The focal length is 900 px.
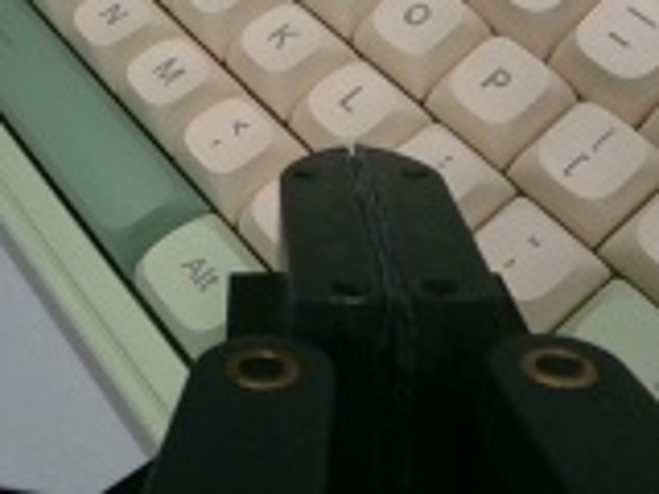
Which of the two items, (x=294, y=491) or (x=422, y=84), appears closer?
(x=294, y=491)

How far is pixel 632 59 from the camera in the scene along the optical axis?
0.139 m

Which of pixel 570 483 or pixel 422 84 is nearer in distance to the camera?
pixel 570 483

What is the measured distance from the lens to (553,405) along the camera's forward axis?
6.6 cm

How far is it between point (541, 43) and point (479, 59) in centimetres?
1.1

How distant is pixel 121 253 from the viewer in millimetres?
145

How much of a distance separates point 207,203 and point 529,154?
0.053 meters

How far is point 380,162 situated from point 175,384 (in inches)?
2.15

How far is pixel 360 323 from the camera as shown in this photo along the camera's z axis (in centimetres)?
7.7

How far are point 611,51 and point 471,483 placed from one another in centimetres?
8.6

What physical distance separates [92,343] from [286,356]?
0.261 ft

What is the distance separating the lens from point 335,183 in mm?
96

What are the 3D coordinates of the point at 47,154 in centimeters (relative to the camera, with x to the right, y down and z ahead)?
(-5.0, -1.6, 15.5)

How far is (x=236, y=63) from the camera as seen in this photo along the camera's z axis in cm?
15.8

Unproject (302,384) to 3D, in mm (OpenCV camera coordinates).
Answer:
(-2, 10, 69)

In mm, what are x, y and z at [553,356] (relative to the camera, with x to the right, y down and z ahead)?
(17, 8, 70)

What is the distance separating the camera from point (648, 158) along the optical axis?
0.439 feet

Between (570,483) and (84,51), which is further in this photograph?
(84,51)

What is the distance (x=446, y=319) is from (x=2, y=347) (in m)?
0.118

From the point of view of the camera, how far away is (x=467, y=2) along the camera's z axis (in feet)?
0.515

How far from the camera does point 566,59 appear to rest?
0.145 metres
